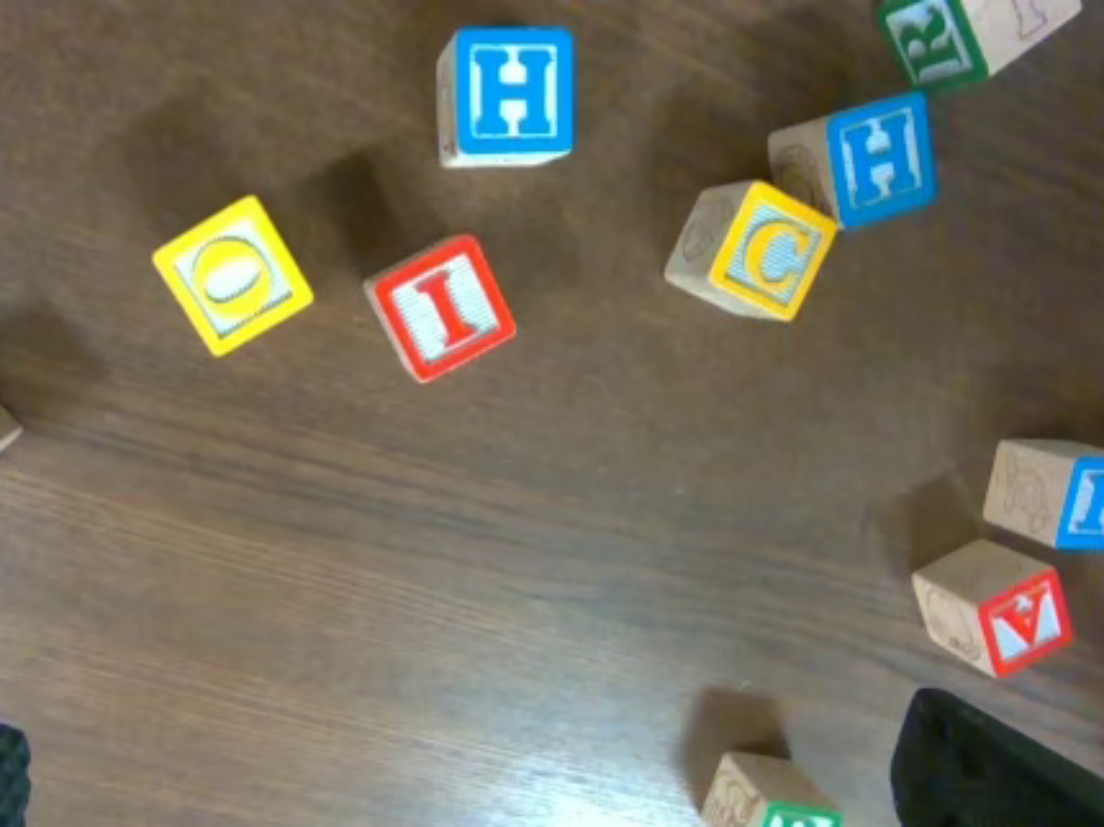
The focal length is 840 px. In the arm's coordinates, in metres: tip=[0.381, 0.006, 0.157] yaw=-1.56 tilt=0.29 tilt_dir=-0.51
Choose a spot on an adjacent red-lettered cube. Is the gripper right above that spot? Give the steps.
Adjacent red-lettered cube: at (437, 296)
Where the gripper would land: (349, 463)
Offset right in the picture ~ 0.022 m
Offset up in the picture ~ 0.051 m
Picture right, in the arm's axes = (cos(yaw), sin(yaw)) = (cos(-1.56), sin(-1.56)) = (0.011, -1.000)
Picture up, in the arm's axes = (-sin(yaw), cos(yaw)) = (1.000, 0.011)
Move = offset right * picture right + offset up * picture up = 0.022 * (0.011, -1.000) + 0.051 * (1.000, 0.011) = (0.051, -0.021) m
Goal = tip + move = (0.381, 0.006) + (0.051, -0.021) = (0.432, -0.015) m
Length of the move = sqrt(0.051**2 + (-0.021)**2) = 0.055 m
Lined up (within 0.02 m)? 0.055 >= 0.02, so no
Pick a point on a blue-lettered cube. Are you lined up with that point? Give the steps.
Blue-lettered cube: at (853, 163)
Where the gripper would land: (349, 463)
Offset right in the picture ~ 0.138 m
Offset up in the picture ~ 0.090 m
Picture right, in the arm's axes = (cos(yaw), sin(yaw)) = (cos(-1.56), sin(-1.56)) = (0.011, -1.000)
Picture up, in the arm's axes = (-sin(yaw), cos(yaw)) = (1.000, 0.011)
Move = offset right * picture right + offset up * picture up = 0.138 * (0.011, -1.000) + 0.090 * (1.000, 0.011) = (0.092, -0.137) m
Goal = tip + move = (0.381, 0.006) + (0.092, -0.137) = (0.473, -0.131) m
Length of the move = sqrt(0.092**2 + (-0.137)**2) = 0.165 m
Lined up (within 0.02 m)? 0.165 >= 0.02, so no
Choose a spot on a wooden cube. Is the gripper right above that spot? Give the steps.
Wooden cube: at (774, 818)
Where the gripper would land: (349, 463)
Offset right in the picture ~ 0.137 m
Offset up in the picture ~ -0.114 m
Picture right, in the arm's axes = (cos(yaw), sin(yaw)) = (cos(-1.56), sin(-1.56)) = (0.011, -1.000)
Picture up, in the arm's axes = (-sin(yaw), cos(yaw)) = (1.000, 0.011)
Move = offset right * picture right + offset up * picture up = 0.137 * (0.011, -1.000) + (-0.114) * (1.000, 0.011) = (-0.112, -0.138) m
Goal = tip + move = (0.381, 0.006) + (-0.112, -0.138) = (0.269, -0.132) m
Length of the move = sqrt((-0.112)**2 + (-0.138)**2) = 0.178 m
Lined up (within 0.02 m)? 0.178 >= 0.02, so no
